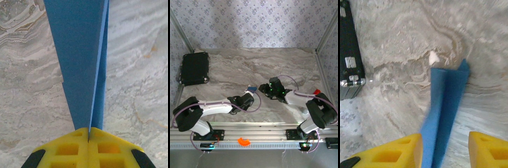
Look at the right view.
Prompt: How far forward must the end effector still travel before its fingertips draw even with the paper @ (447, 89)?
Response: Around 9.0 cm to go.

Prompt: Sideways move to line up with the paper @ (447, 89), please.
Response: Around 0.3 cm to the right.

